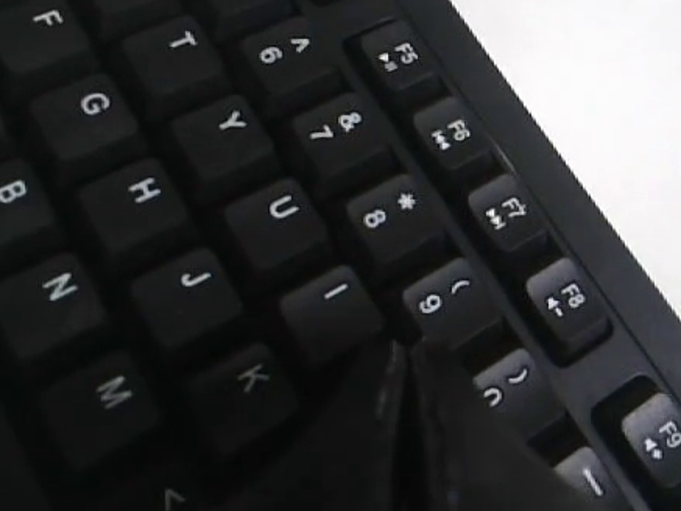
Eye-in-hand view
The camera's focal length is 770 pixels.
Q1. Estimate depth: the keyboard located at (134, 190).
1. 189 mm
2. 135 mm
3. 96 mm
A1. 2

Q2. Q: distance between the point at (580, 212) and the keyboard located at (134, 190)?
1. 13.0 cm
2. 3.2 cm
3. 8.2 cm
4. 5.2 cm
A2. 3

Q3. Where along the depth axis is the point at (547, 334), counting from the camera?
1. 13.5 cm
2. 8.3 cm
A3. 1

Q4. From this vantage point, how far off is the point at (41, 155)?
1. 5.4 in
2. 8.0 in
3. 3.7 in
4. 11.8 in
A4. 1

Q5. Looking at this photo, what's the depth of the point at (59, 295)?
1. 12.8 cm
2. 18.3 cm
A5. 1

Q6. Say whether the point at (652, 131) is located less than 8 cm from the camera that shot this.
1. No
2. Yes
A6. 1

